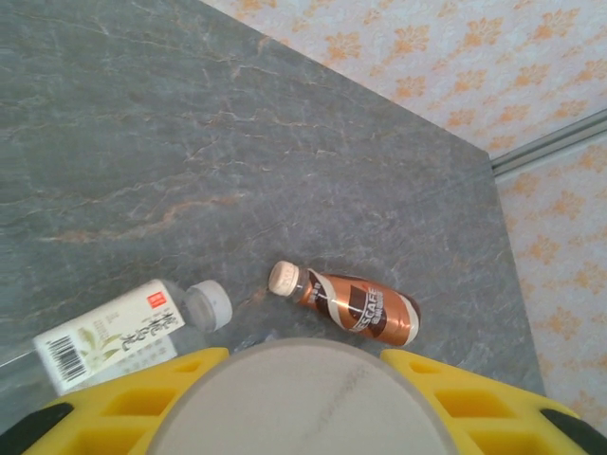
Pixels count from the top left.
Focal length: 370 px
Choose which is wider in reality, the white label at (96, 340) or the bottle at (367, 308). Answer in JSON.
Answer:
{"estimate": "bottle"}
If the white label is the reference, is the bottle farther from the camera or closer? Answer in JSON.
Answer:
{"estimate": "farther"}
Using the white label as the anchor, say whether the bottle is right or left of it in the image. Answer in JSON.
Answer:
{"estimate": "right"}
